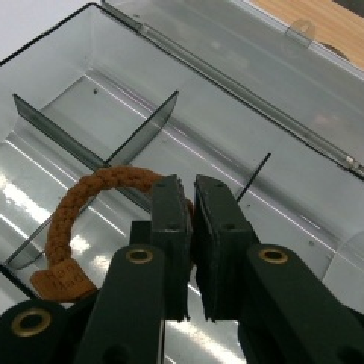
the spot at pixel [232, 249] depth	7.6 cm
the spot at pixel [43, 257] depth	14.7 cm
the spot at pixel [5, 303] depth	13.8 cm
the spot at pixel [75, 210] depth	9.6 cm
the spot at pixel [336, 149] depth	15.4 cm
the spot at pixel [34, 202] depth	15.9 cm
